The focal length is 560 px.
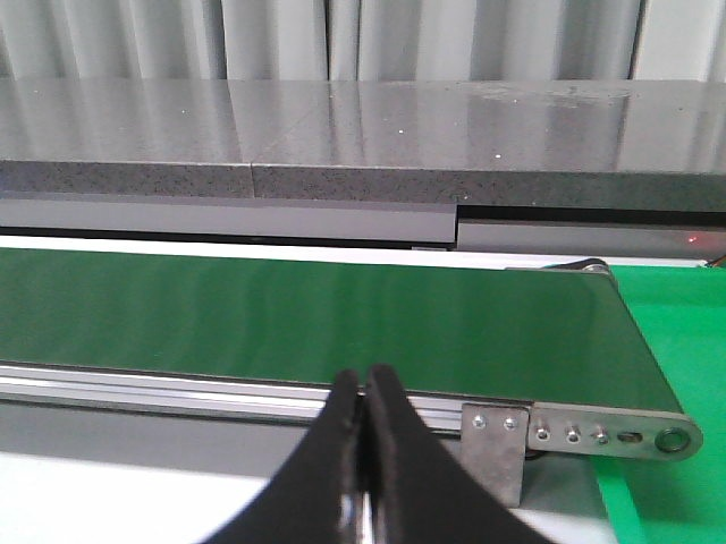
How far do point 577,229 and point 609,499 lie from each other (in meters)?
0.363

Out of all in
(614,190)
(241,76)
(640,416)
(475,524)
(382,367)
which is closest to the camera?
(475,524)

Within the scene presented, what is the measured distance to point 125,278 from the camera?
42.0 centimetres

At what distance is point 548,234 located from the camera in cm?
60.3

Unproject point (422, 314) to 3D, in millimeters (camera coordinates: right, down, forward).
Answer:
(41, 36, 365)

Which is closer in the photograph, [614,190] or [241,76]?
[614,190]

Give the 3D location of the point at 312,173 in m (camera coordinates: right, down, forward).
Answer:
(-0.050, -0.090, 0.593)

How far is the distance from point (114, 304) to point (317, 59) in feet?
2.970

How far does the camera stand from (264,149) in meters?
0.658

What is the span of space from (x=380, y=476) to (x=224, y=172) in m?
0.561

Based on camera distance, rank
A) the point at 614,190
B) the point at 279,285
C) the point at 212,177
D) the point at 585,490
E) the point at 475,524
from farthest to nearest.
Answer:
the point at 212,177 → the point at 614,190 → the point at 279,285 → the point at 585,490 → the point at 475,524

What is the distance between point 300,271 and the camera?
1.388 feet

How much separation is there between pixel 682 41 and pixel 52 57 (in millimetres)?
1329

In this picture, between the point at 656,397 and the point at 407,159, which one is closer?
the point at 656,397

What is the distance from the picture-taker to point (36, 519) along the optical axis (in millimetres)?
311

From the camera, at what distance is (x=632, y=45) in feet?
3.599

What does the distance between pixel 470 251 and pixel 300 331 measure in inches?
12.85

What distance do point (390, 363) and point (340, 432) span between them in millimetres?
235

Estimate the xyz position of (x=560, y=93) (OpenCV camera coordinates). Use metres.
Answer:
(0.344, -0.283, 0.960)

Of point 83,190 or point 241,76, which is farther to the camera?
point 241,76

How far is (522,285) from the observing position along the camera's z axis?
396 millimetres

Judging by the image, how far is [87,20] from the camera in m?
1.214

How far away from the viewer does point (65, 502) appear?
0.322 metres
